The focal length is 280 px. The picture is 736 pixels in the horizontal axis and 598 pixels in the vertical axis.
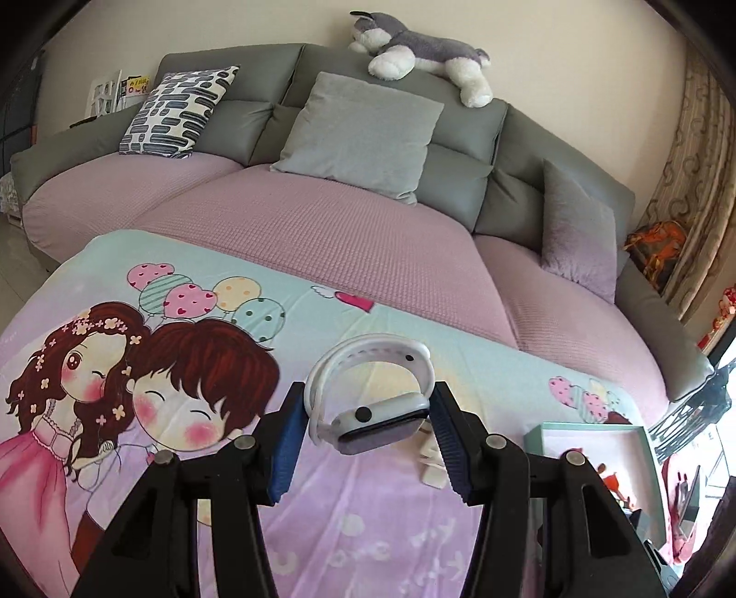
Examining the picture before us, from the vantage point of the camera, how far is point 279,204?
507 millimetres

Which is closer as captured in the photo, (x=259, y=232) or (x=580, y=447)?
(x=580, y=447)

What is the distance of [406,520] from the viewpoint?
0.181 metres

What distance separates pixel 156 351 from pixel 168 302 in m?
0.068

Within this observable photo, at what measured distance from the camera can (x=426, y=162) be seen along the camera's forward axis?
760mm

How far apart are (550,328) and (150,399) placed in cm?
62.6

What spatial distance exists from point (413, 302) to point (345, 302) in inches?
4.48

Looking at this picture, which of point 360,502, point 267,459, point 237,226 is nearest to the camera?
point 267,459

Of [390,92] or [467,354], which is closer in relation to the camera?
[467,354]

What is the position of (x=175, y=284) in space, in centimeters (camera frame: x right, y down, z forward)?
(-22.6, -3.9, 27.7)

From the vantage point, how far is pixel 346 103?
0.623m

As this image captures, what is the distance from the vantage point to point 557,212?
0.688 meters

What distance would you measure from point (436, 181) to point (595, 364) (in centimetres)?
66.5

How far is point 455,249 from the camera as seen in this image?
60.0cm

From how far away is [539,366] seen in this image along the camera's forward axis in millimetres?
366

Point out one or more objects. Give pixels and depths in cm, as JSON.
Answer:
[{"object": "white smartwatch", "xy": [375, 413], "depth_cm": 9.5}]

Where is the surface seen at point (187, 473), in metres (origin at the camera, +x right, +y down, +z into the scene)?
(-0.053, 0.046, 0.062)

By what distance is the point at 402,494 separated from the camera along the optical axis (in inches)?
7.73
